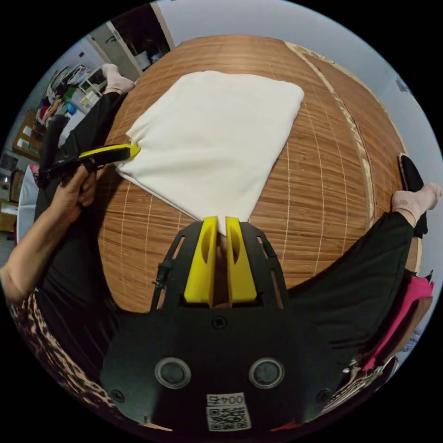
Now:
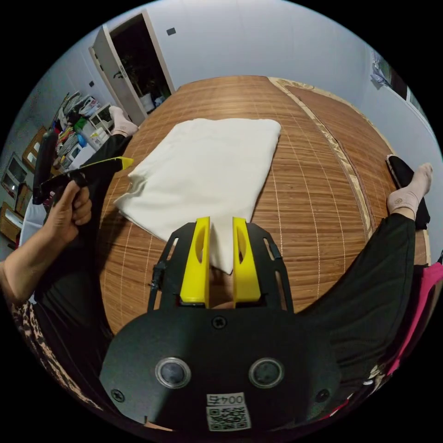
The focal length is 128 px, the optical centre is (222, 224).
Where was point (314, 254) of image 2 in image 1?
[317, 232]
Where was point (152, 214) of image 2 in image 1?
[150, 177]
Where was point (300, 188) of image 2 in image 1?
[313, 162]
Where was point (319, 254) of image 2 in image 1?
[322, 232]
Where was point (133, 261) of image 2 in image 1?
[132, 228]
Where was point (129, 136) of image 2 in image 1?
[124, 93]
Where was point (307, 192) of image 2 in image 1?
[319, 167]
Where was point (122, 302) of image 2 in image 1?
[123, 271]
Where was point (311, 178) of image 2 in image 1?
[325, 153]
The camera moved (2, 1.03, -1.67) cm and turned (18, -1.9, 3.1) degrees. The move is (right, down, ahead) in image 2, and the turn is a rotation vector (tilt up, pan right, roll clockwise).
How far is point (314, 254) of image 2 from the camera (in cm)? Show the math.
Same point in image 1: (317, 232)
Lens distortion: too large to triangulate
Depth ≈ 22.5 cm
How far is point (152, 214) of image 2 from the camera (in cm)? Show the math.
Same point in image 1: (150, 177)
Lens distortion: too large to triangulate
Depth ≈ 28.9 cm
